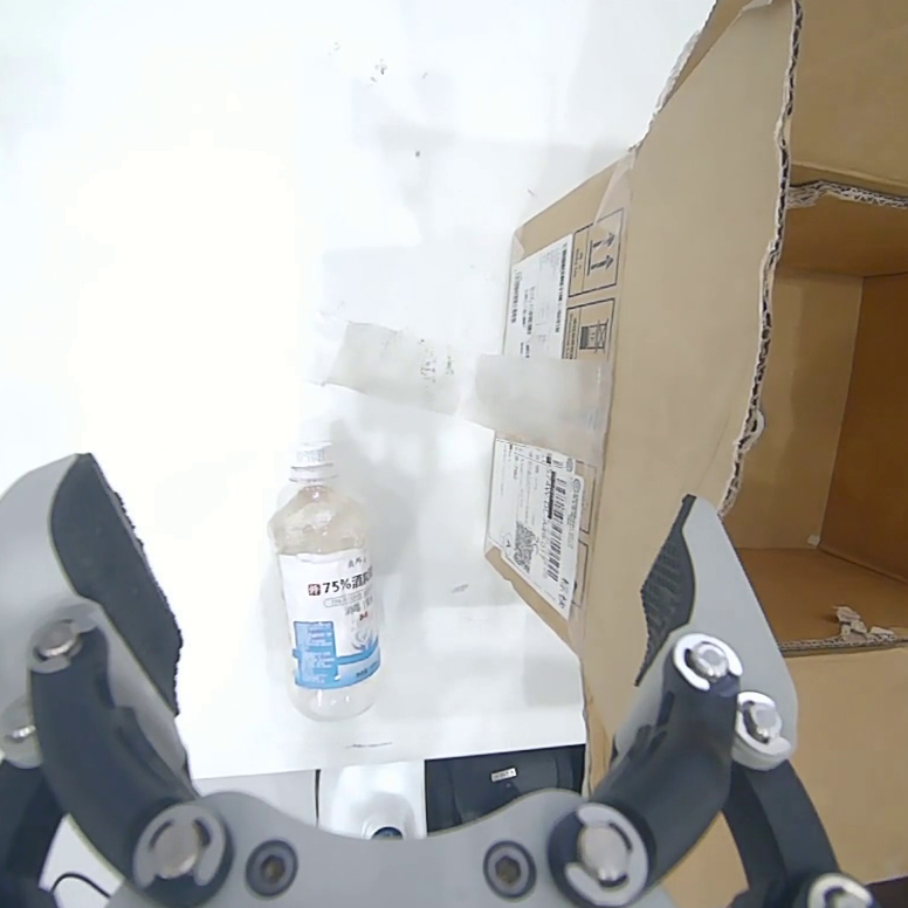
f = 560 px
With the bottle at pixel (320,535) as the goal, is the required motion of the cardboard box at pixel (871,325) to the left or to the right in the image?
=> left
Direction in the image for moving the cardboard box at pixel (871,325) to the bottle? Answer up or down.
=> down
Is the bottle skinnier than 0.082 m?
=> yes
